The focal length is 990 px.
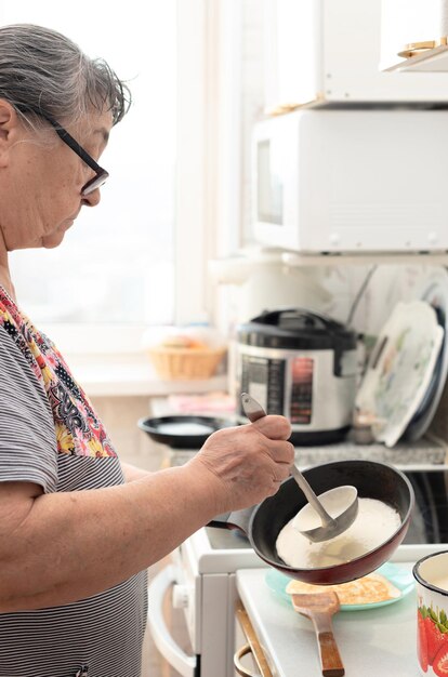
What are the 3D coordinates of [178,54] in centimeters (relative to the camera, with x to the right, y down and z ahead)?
(-15, -91, 316)

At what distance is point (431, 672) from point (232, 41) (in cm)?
225

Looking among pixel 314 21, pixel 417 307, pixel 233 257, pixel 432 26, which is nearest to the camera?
pixel 432 26

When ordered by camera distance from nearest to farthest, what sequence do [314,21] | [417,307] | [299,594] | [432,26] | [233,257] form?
[432,26], [299,594], [314,21], [417,307], [233,257]

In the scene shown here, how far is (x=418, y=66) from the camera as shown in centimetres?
121

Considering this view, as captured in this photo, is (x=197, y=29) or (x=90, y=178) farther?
(x=197, y=29)

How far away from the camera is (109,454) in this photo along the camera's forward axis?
47.2 inches

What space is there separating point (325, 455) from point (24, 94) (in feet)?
4.44

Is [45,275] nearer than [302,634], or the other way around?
[302,634]

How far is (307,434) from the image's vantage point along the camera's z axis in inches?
88.4

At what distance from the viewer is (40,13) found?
309 centimetres

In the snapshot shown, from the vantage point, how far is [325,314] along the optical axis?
2.62 m

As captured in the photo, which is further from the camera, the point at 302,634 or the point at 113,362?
the point at 113,362

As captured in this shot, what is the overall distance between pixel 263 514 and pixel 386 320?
1288mm

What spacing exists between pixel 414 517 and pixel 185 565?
1.38ft

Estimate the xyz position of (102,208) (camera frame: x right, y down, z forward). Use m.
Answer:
(-0.40, -0.43, 3.22)

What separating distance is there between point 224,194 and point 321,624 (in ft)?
6.61

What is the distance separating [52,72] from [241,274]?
150cm

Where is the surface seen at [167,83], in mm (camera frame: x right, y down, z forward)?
(-184, -826, 3195)

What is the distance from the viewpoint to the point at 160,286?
329 centimetres

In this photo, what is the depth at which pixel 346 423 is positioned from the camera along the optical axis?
7.54ft

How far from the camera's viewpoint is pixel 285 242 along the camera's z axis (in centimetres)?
197

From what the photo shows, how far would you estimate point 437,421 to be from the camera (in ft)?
7.47
